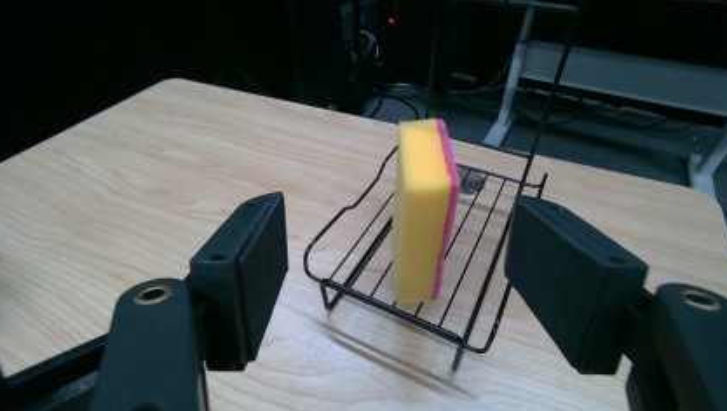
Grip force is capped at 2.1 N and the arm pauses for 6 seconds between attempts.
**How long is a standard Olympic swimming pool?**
A standard Olympic swimming pool is 50 metres long.

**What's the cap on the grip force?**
2.1 N

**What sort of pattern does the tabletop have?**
A light wood grain

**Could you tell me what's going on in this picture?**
A gripper's two dark fingers are open on either side of a yellow and pink sponge standing on a black wire rack on a table.

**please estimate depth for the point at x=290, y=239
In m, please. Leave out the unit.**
0.370

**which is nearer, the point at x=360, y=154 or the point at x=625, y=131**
point at x=360, y=154

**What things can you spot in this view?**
I can see a sponge, a black wire rack, a wooden-looking table, two dark gripper fingers and some cables in the background.

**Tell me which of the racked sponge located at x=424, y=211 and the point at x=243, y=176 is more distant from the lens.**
point at x=243, y=176

